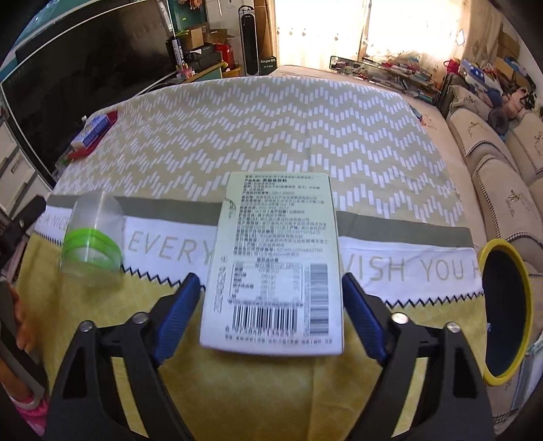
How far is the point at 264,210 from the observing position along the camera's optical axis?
13.4 centimetres

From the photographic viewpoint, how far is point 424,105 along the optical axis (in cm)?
139.7

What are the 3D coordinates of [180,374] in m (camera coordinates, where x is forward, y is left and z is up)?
(0.101, 0.059, -0.101)

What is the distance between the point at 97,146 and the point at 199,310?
344 mm

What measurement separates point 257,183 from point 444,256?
17.4cm

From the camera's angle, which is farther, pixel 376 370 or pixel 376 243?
pixel 376 243

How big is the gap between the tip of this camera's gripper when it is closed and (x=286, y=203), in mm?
50

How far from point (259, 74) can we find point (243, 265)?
2452 mm

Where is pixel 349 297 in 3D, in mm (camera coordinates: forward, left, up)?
(100, -42, -40)

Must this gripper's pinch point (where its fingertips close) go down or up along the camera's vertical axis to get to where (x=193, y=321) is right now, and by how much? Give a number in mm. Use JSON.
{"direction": "down", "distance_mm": 30}

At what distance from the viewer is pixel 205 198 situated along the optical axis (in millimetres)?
176

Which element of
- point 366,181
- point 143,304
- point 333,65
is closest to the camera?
point 143,304

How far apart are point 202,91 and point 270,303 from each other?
314 millimetres

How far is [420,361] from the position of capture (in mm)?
94

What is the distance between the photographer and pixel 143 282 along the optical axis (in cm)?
13.7

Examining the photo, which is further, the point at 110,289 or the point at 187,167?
the point at 187,167

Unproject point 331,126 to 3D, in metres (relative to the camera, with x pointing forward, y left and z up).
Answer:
(0.225, -0.074, 0.116)

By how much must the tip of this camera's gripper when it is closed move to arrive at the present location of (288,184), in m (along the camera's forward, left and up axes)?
(0.017, -0.012, 0.063)

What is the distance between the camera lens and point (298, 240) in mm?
121

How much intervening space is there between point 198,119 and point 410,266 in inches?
11.55

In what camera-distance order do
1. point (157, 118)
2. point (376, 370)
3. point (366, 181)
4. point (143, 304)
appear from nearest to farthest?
point (376, 370) < point (143, 304) < point (366, 181) < point (157, 118)

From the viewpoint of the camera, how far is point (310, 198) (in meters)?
0.14

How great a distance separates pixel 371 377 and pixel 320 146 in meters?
0.21

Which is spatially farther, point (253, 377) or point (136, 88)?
point (136, 88)

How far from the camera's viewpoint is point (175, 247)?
15.2 centimetres

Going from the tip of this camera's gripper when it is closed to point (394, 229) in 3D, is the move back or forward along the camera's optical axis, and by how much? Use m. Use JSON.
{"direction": "forward", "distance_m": 0.023}

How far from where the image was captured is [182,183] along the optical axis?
187 mm
